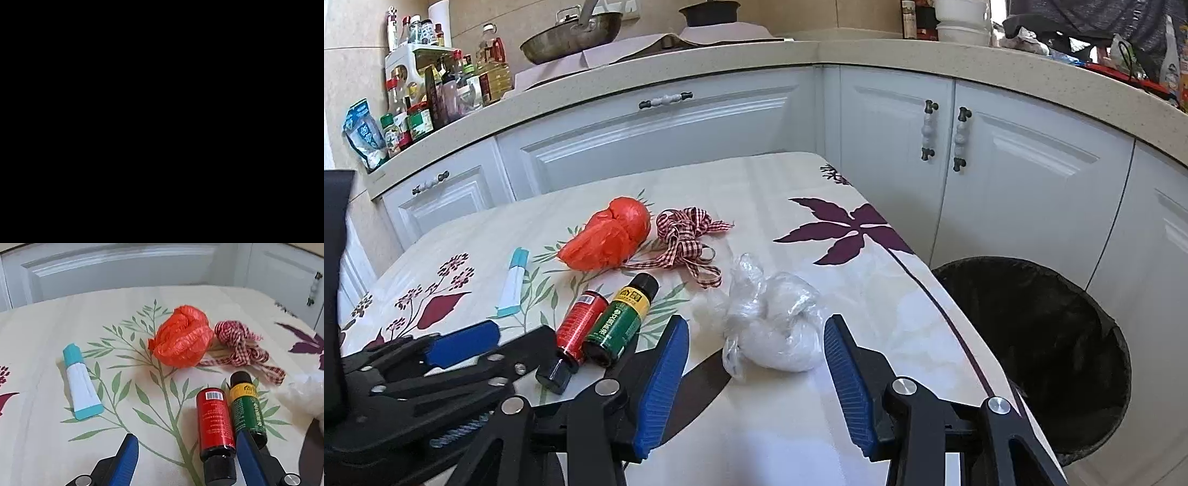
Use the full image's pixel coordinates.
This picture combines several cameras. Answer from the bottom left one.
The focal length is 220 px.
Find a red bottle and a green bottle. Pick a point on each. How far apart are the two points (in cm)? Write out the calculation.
Red bottle: pixel (215, 426), depth ≈ 14.2 cm
Green bottle: pixel (247, 410), depth ≈ 15.1 cm
Offset in the image plane ≈ 2.6 cm
Depth offset = 15.1 - 14.2 = 0.9 cm
Total distance = sqrt(offset in the image plane^2 + depth offset^2) = sqrt(2.6^2 + 0.9^2) = 2.8 cm
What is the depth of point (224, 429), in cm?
14.0
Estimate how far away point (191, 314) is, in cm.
21.1
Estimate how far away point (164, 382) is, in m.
0.20
